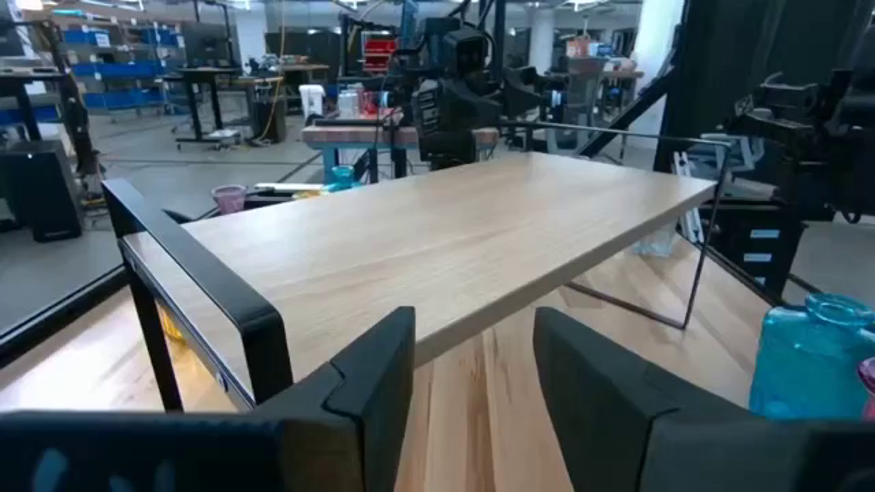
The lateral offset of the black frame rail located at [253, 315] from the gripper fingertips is 5.8 centimeters to the left.
